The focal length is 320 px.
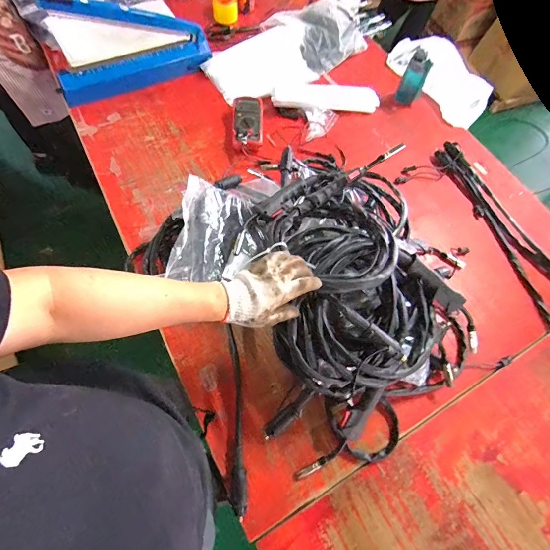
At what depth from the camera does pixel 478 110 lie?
1.194 metres

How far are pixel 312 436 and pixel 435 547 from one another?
0.305m

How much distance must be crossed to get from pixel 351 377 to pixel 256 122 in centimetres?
82.3

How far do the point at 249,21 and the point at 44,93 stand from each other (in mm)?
886

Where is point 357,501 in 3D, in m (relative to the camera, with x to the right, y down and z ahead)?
(0.170, 0.468, 0.654)

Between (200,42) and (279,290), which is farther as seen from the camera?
(200,42)

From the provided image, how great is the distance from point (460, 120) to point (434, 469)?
1.186 meters

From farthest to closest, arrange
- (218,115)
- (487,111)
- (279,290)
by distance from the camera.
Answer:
(487,111) → (218,115) → (279,290)

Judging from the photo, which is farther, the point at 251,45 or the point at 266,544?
the point at 251,45

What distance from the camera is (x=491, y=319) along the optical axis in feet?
2.810

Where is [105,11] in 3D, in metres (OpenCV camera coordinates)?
(-0.488, -0.760, 0.915)

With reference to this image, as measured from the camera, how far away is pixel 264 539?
2.043ft

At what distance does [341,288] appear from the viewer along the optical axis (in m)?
0.584

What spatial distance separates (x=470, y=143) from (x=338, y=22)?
0.667 metres

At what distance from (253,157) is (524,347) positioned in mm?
921

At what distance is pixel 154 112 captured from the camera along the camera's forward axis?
3.754ft

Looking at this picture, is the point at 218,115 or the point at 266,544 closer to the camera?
the point at 266,544

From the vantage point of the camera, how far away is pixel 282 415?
69.9cm

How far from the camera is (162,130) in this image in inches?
42.07

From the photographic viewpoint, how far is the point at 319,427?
693 millimetres

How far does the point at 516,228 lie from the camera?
3.072 feet

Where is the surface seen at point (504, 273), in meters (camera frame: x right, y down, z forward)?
(0.673, -0.004, 0.931)

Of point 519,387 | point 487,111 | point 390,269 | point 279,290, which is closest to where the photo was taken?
point 279,290
